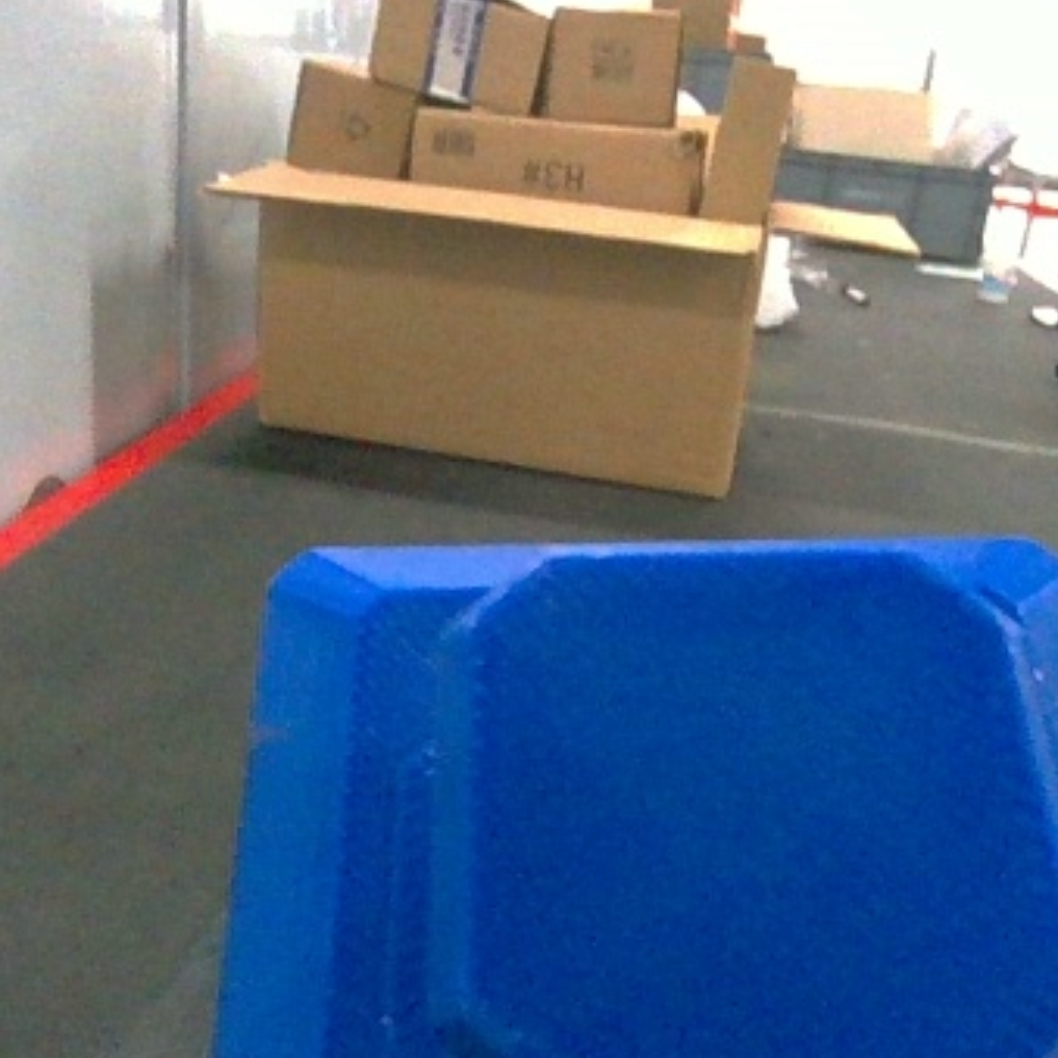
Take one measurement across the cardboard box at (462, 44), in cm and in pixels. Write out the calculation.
Physical size ≈ 14.9 cm
Opposite edges: (374, 29), (540, 59)
Size in pixels = √((540 - 374)² + (59 - 29)²) = 169 px
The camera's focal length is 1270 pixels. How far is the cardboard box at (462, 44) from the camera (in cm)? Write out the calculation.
Distance from the camera = focal length · physical size / size in pixels = 1270 · 14.9 / 169 = 112.0 cm
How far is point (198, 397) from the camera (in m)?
1.302
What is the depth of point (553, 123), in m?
1.108
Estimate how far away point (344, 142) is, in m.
1.156
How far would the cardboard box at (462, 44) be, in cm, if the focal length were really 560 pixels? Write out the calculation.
Distance from the camera = focal length · physical size / size in pixels = 560 · 14.9 / 169 = 49.4 cm
